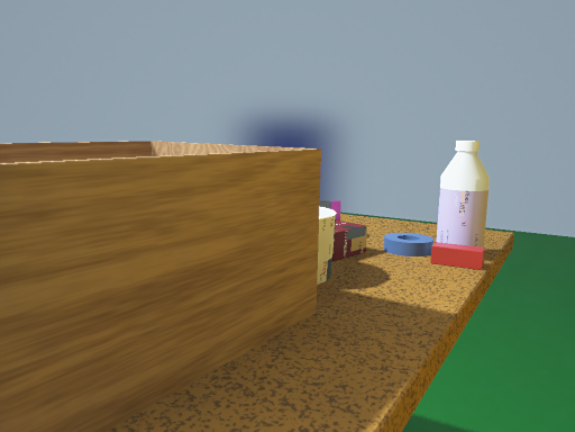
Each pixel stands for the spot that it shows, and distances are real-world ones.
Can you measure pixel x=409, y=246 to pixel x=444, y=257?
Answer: 6 cm
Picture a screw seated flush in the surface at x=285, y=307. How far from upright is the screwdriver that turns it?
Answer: 90°
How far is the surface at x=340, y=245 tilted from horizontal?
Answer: 90°
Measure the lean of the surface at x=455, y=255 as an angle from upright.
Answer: 0°
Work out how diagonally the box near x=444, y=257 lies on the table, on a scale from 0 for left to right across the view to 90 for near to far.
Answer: 26°
